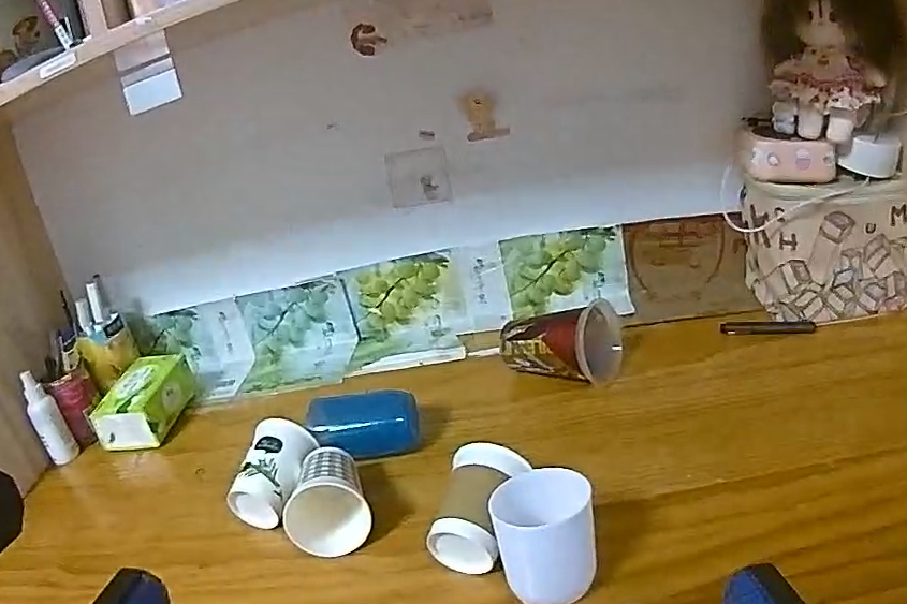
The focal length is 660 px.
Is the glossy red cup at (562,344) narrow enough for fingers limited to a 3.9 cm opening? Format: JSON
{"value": false}
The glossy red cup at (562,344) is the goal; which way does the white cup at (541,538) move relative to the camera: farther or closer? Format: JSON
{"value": "farther"}
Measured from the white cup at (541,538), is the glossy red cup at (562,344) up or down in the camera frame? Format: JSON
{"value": "up"}
